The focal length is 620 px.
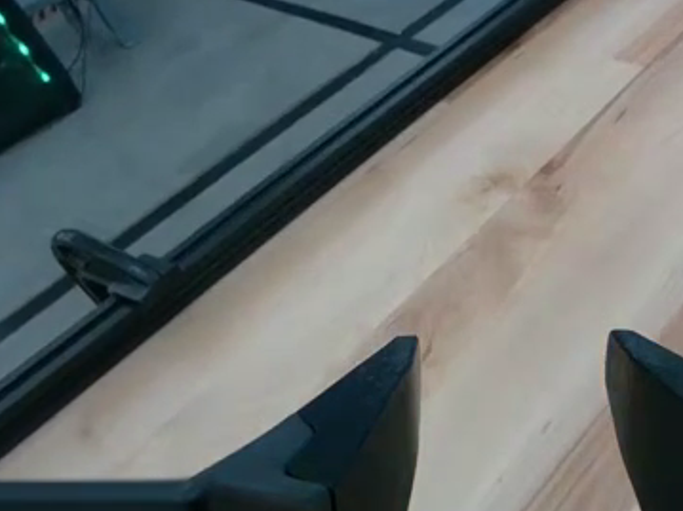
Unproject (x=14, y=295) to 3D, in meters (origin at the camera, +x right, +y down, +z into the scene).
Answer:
(-0.873, 0.109, 1.857)

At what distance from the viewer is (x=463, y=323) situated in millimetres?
269

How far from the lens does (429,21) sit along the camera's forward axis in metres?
2.216

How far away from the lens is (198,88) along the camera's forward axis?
93.00 inches

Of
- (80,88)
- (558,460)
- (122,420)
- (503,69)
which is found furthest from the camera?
(80,88)

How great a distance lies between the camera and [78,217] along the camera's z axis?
2.016 m

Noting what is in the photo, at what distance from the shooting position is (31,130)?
247.9 centimetres

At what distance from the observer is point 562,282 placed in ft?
0.874

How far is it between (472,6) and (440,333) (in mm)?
2185

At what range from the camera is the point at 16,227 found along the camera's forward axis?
209.4cm

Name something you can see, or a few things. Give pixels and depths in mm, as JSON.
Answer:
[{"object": "black frame rail", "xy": [316, 190], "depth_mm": 359}]

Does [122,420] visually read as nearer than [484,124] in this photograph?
Yes

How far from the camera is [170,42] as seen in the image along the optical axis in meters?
2.698

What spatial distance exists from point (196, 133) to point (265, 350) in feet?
6.382

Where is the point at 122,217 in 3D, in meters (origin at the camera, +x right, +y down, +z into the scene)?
(-0.623, -0.111, 1.940)

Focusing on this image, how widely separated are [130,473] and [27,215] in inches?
80.69

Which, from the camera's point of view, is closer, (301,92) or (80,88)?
(301,92)

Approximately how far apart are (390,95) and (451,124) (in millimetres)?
43
